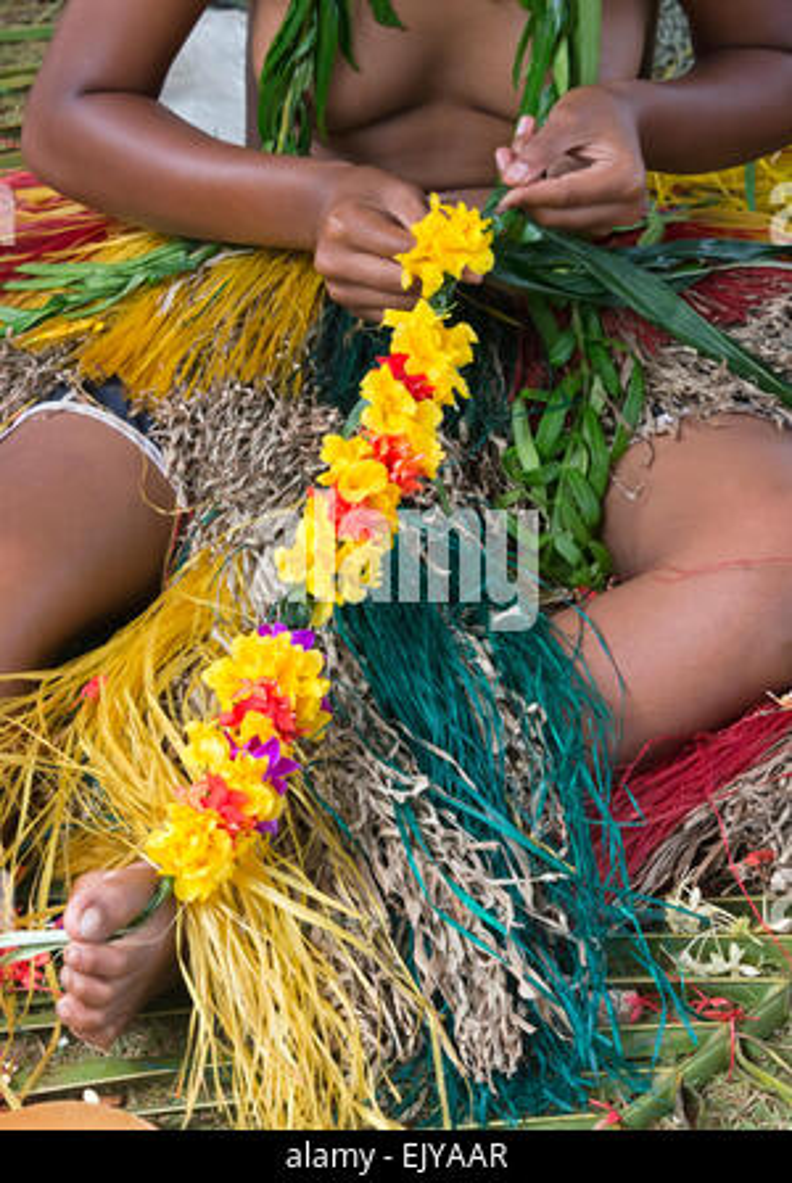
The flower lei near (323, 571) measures 0.05 m across.
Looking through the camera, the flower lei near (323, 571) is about 1.26 m away.
